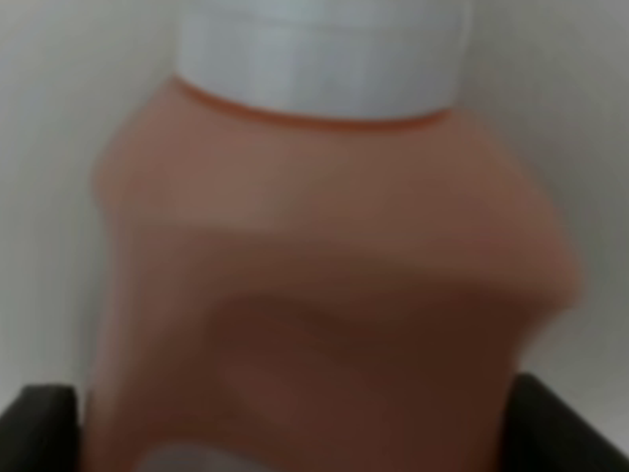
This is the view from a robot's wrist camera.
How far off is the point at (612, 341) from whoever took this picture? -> 13.8cm.
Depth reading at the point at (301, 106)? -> 11.4cm.
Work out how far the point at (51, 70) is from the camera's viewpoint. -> 11.7cm.
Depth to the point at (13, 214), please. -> 12.4cm.
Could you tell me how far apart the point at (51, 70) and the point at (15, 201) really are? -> 1.9cm.
